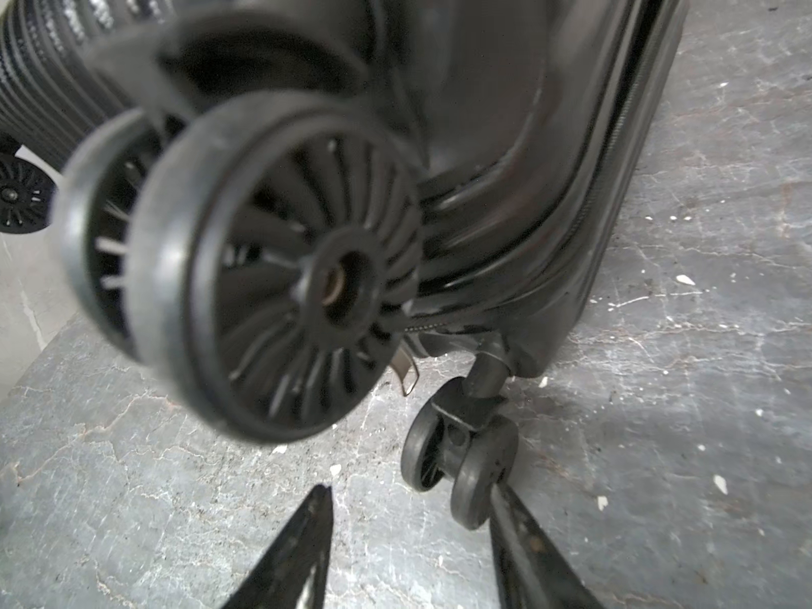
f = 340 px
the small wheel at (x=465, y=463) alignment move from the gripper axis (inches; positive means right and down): (0.8, 1.4)
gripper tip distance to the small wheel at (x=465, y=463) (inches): 2.2
